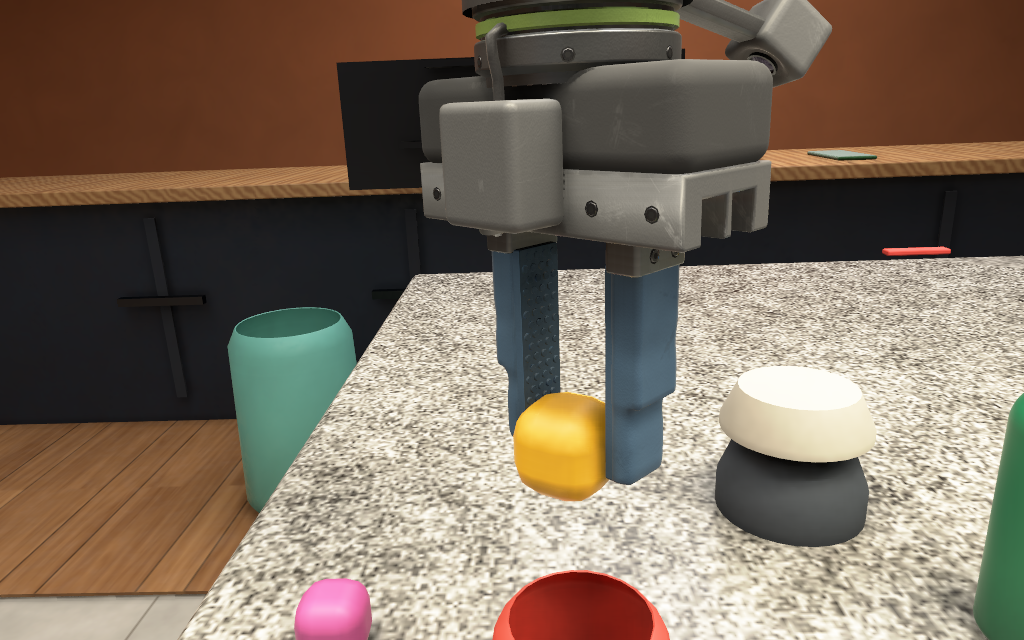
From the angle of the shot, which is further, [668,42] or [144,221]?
[144,221]

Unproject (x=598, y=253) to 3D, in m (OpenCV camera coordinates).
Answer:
(0.315, -0.242, 2.580)

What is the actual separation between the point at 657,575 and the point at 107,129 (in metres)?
4.96

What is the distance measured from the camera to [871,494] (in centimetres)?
46.2

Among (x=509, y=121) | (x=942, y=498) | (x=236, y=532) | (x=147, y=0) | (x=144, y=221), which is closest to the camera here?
(x=509, y=121)

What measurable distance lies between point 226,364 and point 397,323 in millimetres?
2115

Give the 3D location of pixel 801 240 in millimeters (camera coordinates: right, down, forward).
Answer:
(1043, -286, 2550)

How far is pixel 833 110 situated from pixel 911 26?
610mm

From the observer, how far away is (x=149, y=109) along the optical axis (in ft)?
14.31

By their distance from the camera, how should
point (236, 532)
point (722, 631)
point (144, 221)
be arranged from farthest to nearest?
point (144, 221) > point (236, 532) > point (722, 631)

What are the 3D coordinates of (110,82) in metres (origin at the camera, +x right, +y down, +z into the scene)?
(-2.451, -1.450, 4.320)

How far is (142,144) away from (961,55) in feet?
16.37

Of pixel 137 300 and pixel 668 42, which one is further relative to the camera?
pixel 137 300

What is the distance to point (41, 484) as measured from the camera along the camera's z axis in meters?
2.36

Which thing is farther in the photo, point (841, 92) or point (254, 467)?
point (841, 92)

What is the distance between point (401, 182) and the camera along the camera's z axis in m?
2.46

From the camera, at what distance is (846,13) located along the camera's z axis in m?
4.12

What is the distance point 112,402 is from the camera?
2.80 meters

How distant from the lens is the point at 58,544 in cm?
202.5

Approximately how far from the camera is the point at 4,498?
7.490ft

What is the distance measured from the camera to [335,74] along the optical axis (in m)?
4.28

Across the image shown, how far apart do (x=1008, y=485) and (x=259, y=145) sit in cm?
462.2

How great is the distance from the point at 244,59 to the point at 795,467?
4.56 m
